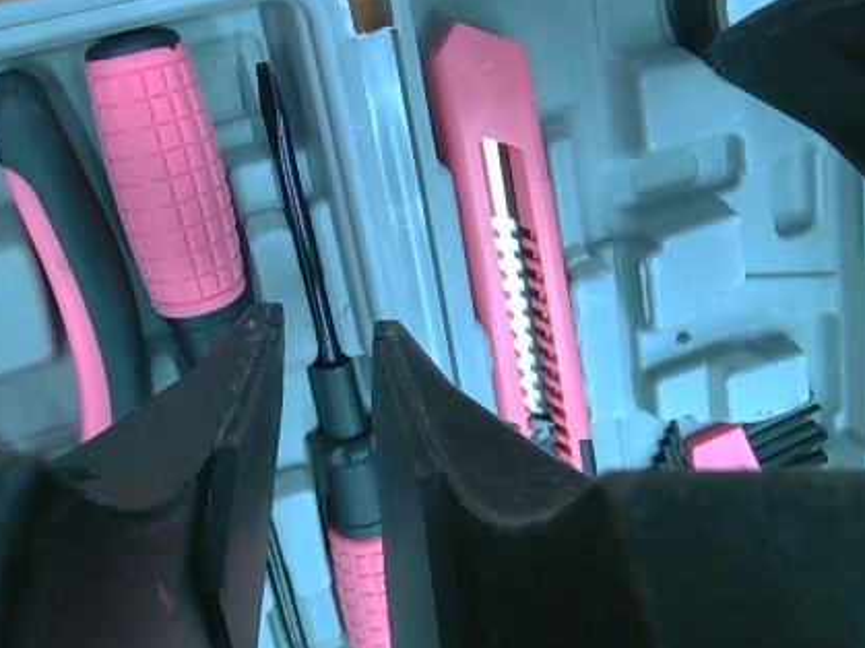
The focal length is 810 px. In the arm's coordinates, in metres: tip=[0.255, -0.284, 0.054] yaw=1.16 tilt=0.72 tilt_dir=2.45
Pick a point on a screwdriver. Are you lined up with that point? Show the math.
Screwdriver: at (335, 395)
Spot straight below the gripper: (300, 299)
Offset right in the image ≈ 0.009 m
Offset up in the image ≈ -0.022 m
Image right, in the arm's axes = (cos(yaw), sin(yaw)) = (cos(1.16), sin(1.16)) = (0.399, 0.917)
Image up, in the arm's axes = (-sin(yaw), cos(yaw)) = (-0.917, 0.399)
Move = offset right * image right + offset up * image up = 0.009 * (0.399, 0.917) + (-0.022) * (-0.917, 0.399) = (0.024, -0.001) m
Target = tip + move = (0.255, -0.284) + (0.024, -0.001) = (0.279, -0.285) m
Length of the move = sqrt(0.024^2 + (-0.001)^2) = 0.024 m
Lined up (within 0.02 m)? 0.024 >= 0.02, so no
